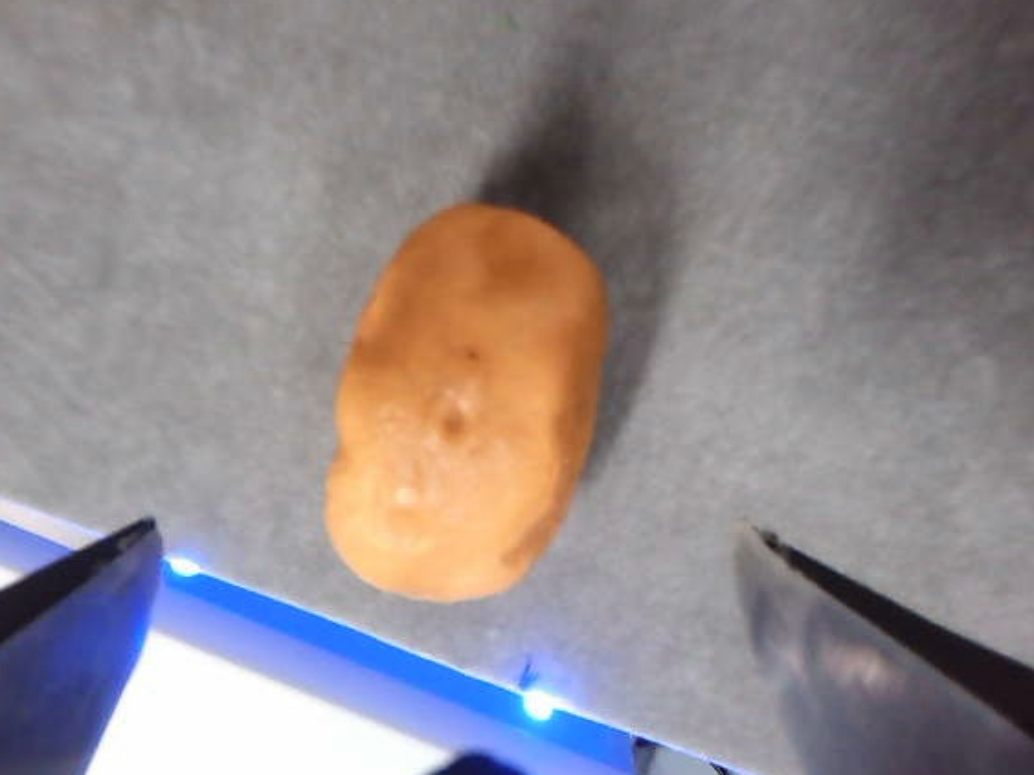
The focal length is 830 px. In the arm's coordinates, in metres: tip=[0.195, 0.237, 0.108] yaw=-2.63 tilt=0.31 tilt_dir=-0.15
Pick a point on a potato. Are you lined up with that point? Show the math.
Potato: pixel (469, 406)
Spot straight below the gripper: (520, 498)
Gap right in the image ~ -0.010 m
Gap up in the image ~ 0.018 m
Image right, in the arm's axes = (cos(yaw), sin(yaw)) = (cos(-2.63), sin(-2.63)) = (-0.872, -0.490)
Image up, in the arm's axes = (-sin(yaw), cos(yaw)) = (0.490, -0.872)
Move = gap right * image right + gap up * image up = -0.010 * (-0.872, -0.490) + 0.018 * (0.490, -0.872) = (0.018, -0.011) m
Goal = tip + move = (0.195, 0.237) + (0.018, -0.011) = (0.213, 0.226) m
Length of the move = sqrt(0.018**2 + (-0.011)**2) = 0.021 m
Lined up (within 0.02 m)? 0.021 >= 0.02, so no
